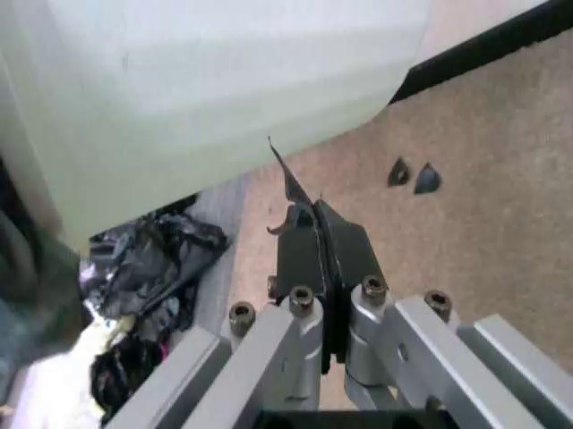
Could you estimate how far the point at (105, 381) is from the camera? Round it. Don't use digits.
thirty-nine inches
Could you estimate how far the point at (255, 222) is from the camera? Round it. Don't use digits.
thirty-three inches
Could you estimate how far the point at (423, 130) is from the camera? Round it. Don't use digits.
twenty-three inches
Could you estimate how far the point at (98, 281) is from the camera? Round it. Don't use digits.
thirty-five inches
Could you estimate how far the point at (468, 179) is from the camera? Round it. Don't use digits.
nineteen inches
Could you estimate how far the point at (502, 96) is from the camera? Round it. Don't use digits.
nineteen inches
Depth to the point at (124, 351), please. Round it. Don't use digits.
thirty-nine inches
